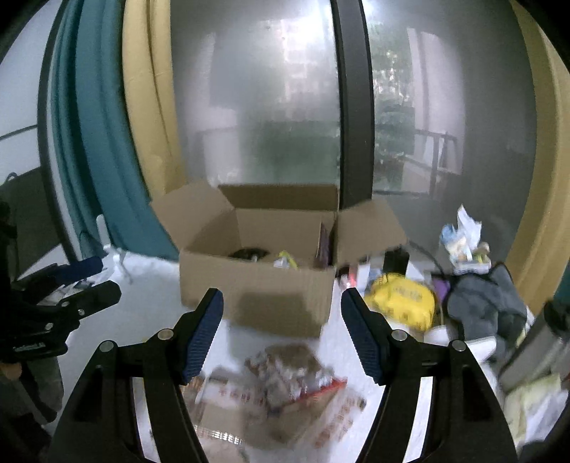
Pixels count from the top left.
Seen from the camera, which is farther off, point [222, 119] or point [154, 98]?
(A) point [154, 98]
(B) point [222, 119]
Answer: (B)
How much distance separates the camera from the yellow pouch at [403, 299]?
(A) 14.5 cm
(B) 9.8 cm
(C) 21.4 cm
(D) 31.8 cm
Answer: (D)
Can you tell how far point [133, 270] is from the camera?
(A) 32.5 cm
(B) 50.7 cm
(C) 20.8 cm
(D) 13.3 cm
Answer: (B)
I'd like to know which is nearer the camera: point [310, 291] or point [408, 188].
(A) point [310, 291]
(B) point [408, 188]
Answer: (A)
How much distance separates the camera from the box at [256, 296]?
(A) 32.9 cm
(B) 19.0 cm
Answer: (A)
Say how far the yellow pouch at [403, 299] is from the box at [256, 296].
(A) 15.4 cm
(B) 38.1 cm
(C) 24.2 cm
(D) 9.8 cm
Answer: (C)
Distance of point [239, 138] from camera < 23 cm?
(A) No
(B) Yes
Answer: (A)
